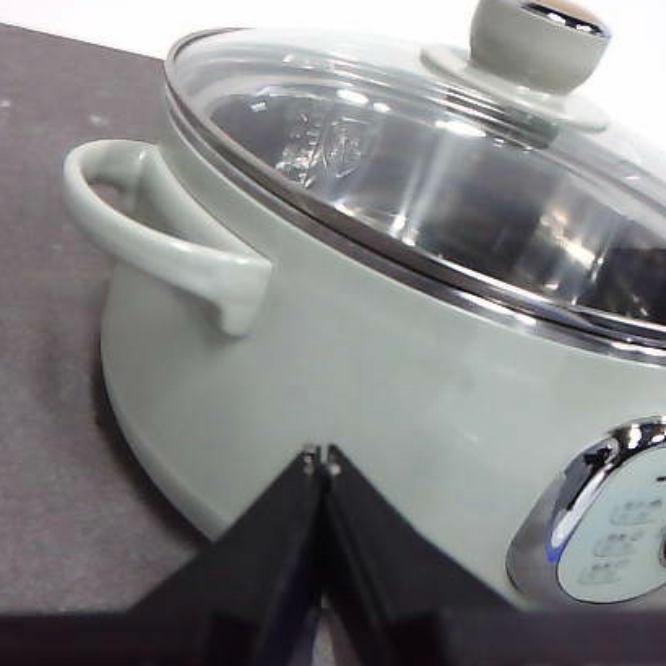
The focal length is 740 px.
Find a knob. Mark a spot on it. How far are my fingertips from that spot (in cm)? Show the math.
Where the fingertips would meet: pixel (320, 469), depth: about 13.3 cm
Knob: pixel (533, 39), depth: about 23.3 cm
Forward = object depth - fingertip depth = 23.3 - 13.3 = 10.0 cm
Right of the fingertips: about 6.7 cm
Down from the fingertips: about -11.6 cm
Straight-line distance = sqrt(forward^2 + right^2 + down^2) = sqrt(10.0^2 + 6.7^2 + (-11.6)^2) = 16.7 cm
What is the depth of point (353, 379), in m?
0.196
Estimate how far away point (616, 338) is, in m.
0.186
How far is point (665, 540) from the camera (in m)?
0.227
